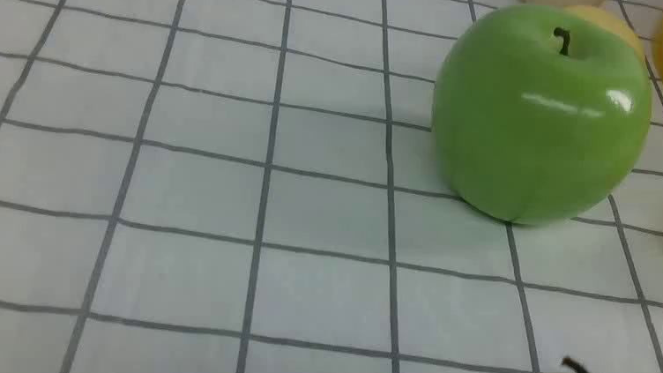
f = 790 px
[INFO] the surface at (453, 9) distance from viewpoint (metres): 0.42
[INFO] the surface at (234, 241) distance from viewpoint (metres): 0.27
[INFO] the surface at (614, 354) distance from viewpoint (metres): 0.27
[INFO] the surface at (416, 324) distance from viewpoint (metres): 0.26
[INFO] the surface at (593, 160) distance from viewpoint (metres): 0.27
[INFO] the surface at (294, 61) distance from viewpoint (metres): 0.36
